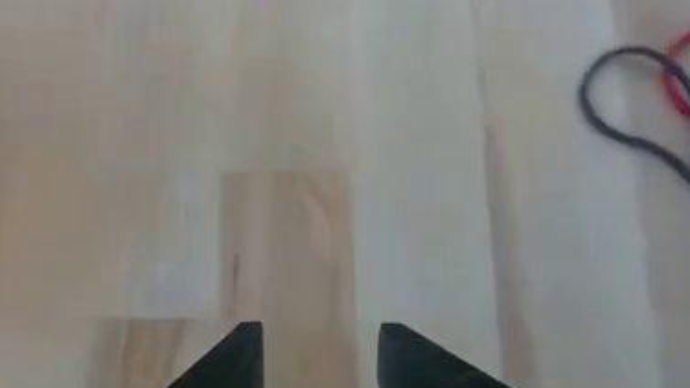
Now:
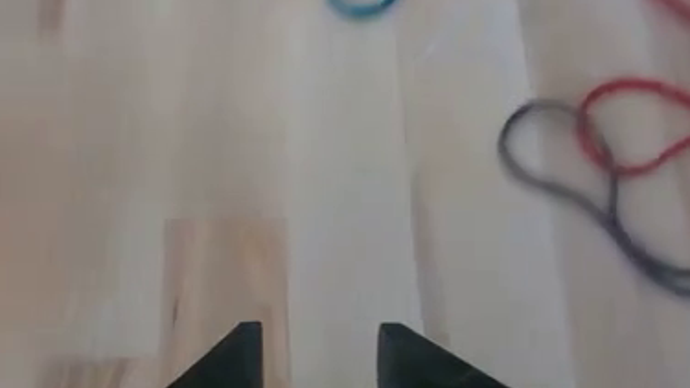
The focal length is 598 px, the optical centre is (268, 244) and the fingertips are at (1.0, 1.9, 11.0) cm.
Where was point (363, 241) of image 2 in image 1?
[433, 198]
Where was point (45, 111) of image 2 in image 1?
[89, 56]
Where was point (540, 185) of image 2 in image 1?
[623, 140]
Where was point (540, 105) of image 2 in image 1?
[625, 52]
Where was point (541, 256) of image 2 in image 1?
[624, 216]
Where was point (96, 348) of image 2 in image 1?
[151, 307]
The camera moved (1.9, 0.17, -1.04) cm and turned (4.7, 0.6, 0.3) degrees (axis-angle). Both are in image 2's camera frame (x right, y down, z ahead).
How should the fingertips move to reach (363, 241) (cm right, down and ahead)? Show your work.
Same point in image 1: (433, 198)
Lens distortion: small
Without the rotation = (433, 198) rotated by (-4.7, -0.6, -0.3) degrees = (426, 246)
Disparity in x = 426 - 363 = 63 px
Pixels from centre = 426 - 268 = 158 px
Depth = (focal length × move right - pixels from centre × move ahead) / disparity = (598 × 1.9 - 158 × (-1.04)) / 63 = (1136.2 - (-164.32)) / 63 = 1300.52 / 63 = 20.6 cm
Right of the camera = (x - centre x) × depth / focal length = (363 - 268) × 20.6 / 598 = 3.3 cm
Down from the camera = (y - centre y) × depth / focal length = (241 - 244) × 20.6 / 598 = -0.1 cm
From the fingertips = (right, down, depth) - fingertips = (3.3, -0.1, 20.6) - (1.0, 1.9, 11.0) = (2.3, -2.0, 9.6) cm
Would closing now pinch that exact spot? no
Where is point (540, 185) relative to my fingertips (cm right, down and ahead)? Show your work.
Same point in image 1: (623, 140)
Lens distortion: small
Without the rotation = (623, 140) rotated by (-4.7, -0.6, -0.3) degrees = (610, 189)
Disparity in x = 610 - 540 = 70 px
Pixels from centre = 610 - 268 = 342 px
Depth = (focal length × move right - pixels from centre × move ahead) / disparity = (598 × 1.9 - 342 × (-1.04)) / 70 = (1136.2 - (-355.68)) / 70 = 1491.88 / 70 = 21.3 cm
Right of the camera = (x - centre x) × depth / focal length = (540 - 268) × 21.3 / 598 = 9.7 cm
Down from the camera = (y - centre y) × depth / focal length = (185 - 244) × 21.3 / 598 = -2.1 cm
From the fingertips = (right, down, depth) - fingertips = (9.7, -2.1, 21.3) - (1.0, 1.9, 11.0) = (8.7, -4.0, 10.3) cm
Would closing now pinch that exact spot? no
